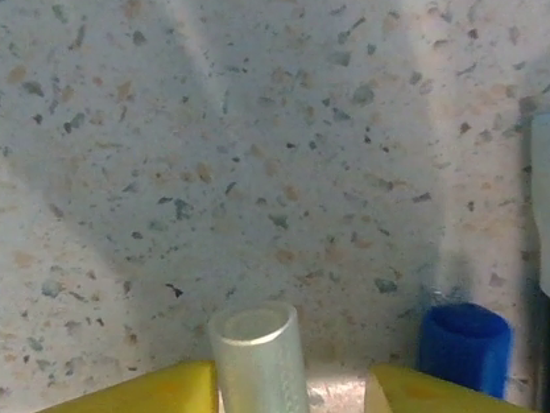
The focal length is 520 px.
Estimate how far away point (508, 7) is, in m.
0.085
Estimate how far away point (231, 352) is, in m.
0.084
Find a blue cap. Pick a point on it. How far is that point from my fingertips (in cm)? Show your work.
Where the fingertips would meet: at (290, 389), depth: about 9.3 cm
Blue cap: at (466, 341), depth: about 8.5 cm
Forward = object depth - fingertip depth = 8.5 - 9.3 = -0.8 cm
Right of the fingertips: about 2.9 cm
Down from the fingertips: about -1.1 cm
Straight-line distance = sqrt(forward^2 + right^2 + down^2) = sqrt((-0.8)^2 + 2.9^2 + (-1.1)^2) = 3.2 cm
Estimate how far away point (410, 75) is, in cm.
8.6
